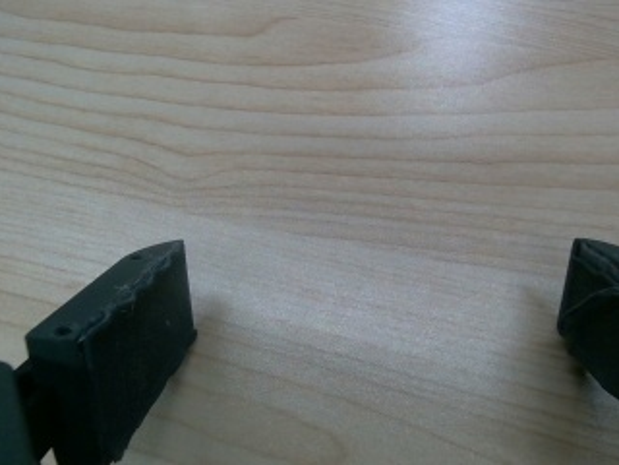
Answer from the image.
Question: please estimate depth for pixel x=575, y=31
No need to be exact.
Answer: 14 cm

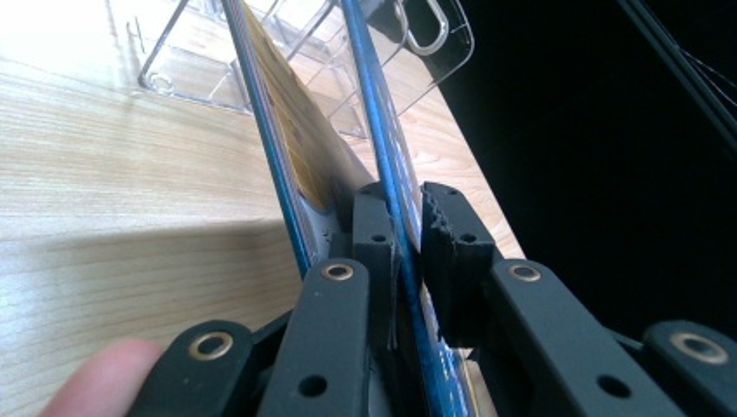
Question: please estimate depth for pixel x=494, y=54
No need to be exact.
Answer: 139 cm

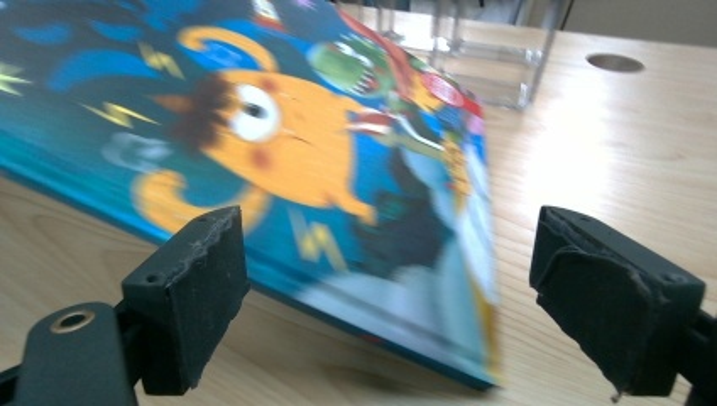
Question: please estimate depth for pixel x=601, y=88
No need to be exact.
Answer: 32 cm

